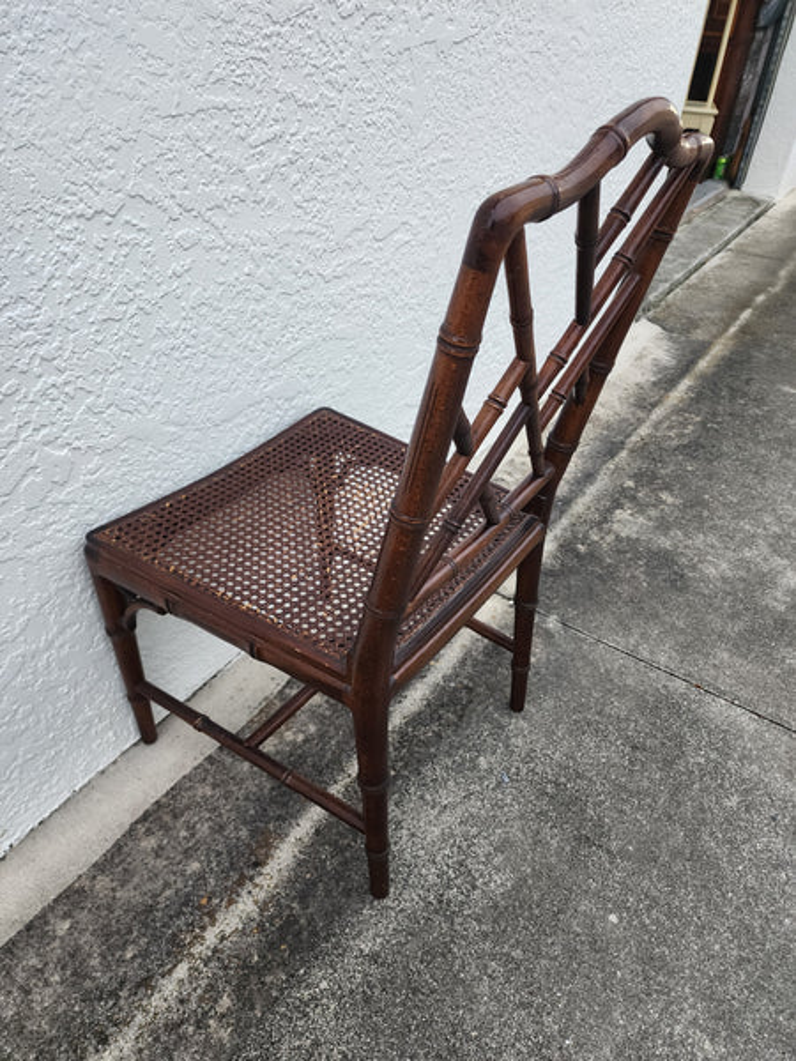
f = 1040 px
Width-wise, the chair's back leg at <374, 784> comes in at 0.03 meters.
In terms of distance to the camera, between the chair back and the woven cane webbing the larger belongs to the woven cane webbing.
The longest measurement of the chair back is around 0.58 meters.
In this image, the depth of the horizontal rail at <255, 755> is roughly 1.30 meters.
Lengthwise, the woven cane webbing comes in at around 0.52 meters.
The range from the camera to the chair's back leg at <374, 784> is 1.19 meters.
